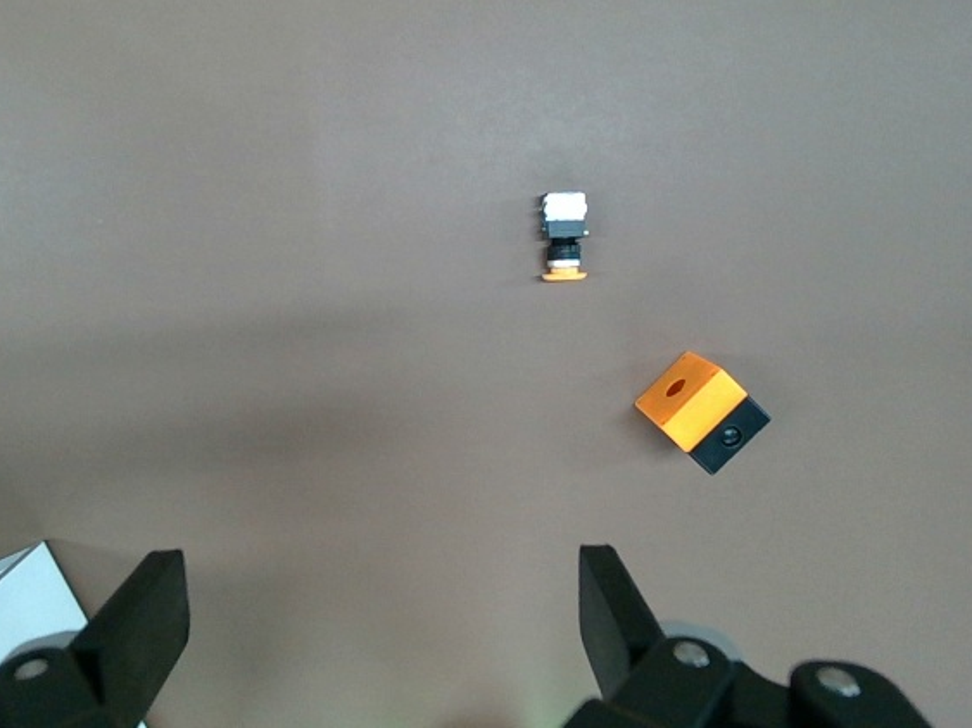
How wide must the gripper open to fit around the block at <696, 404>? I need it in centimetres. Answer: Just about 9.1 centimetres.
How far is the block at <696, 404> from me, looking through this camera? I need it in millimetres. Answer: That's 557 millimetres.
